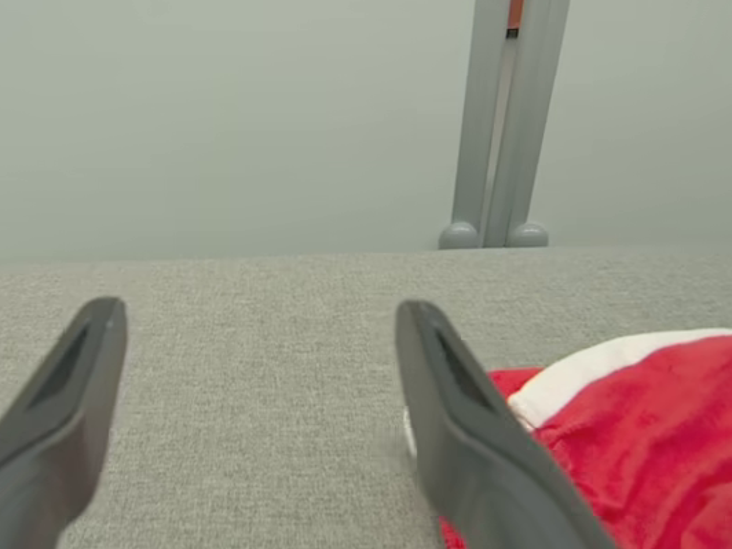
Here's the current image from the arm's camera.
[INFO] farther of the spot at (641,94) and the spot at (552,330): spot at (641,94)
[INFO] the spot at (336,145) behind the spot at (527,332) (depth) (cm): 34.1
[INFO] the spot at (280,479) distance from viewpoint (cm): 23.8
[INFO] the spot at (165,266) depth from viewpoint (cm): 38.2
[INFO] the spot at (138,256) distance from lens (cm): 70.2
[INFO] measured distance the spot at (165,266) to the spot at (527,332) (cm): 20.0
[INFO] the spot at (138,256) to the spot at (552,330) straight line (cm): 49.9
